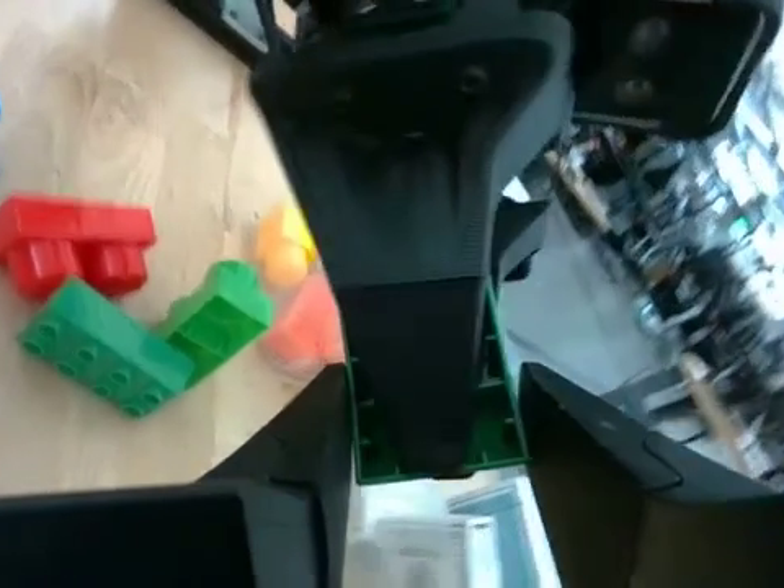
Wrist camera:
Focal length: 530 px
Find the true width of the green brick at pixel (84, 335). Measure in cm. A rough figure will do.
3cm

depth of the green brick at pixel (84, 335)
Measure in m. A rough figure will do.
0.21m

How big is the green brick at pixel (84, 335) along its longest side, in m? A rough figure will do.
0.06m

